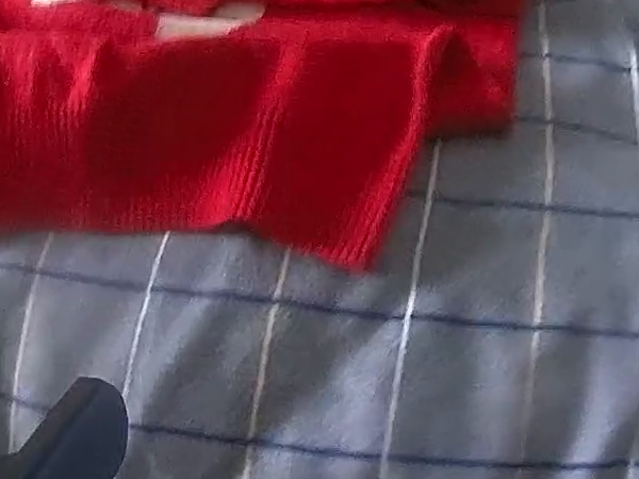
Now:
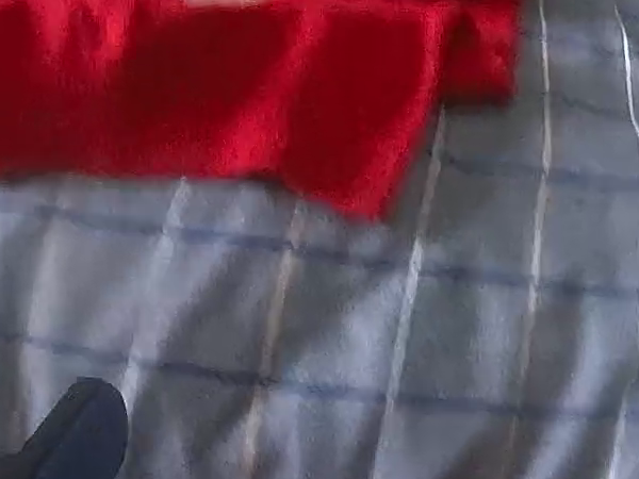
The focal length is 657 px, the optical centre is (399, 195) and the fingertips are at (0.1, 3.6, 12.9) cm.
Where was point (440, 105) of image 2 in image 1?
[433, 138]
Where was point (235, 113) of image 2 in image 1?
[215, 158]
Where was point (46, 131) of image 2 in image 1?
[21, 184]
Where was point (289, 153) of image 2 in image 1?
[271, 199]
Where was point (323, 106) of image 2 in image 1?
[306, 147]
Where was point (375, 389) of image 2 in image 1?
[369, 446]
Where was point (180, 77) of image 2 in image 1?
[156, 121]
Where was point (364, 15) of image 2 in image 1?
[348, 43]
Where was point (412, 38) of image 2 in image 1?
[400, 66]
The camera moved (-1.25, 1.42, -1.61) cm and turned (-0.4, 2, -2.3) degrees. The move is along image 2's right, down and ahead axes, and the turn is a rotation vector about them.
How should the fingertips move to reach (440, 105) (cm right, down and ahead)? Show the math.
Match in image 1: (433, 138)
Lens distortion: small
With the camera's turn undone = (433, 138) rotated by (0.4, -2, 2.3) degrees = (412, 134)
Parallax in y = 134 − 105 = 29 px
Pixels from centre = 134 − 195 = -61 px
Depth = (focal length × move down − pixels from centre × move ahead) / parallax = (657 × 1.42 − (-61) × (-1.61)) / 29 = (932.94 − 98.21) / 29 = 834.73 / 29 = 28.8 cm
Right of the camera = (x − centre x) × depth / focal length = (440 − 399) × 28.8 / 657 = 1.8 cm
Down from the camera = (y − centre y) × depth / focal length = (105 − 195) × 28.8 / 657 = -3.9 cm
From the fingertips = (right, down, depth) − fingertips = (1.8, -3.9, 28.8) − (0.1, 3.6, 12.9) = (1.7, -7.5, 15.9) cm
Is that point where the fingertips would close? no
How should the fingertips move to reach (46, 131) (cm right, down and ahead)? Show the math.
Match in image 1: (21, 184)
Lens distortion: too large to triangulate
Depth by eye ≈ 24.0 cm
Right of the camera ≈ -14.5 cm
Down from the camera ≈ -2.6 cm
From the fingertips = (right, down, depth) − fingertips = (-14.5, -2.6, 24.0) − (0.1, 3.6, 12.9) = (-14.6, -6.2, 11.1) cm
Is that point where the fingertips would close? no
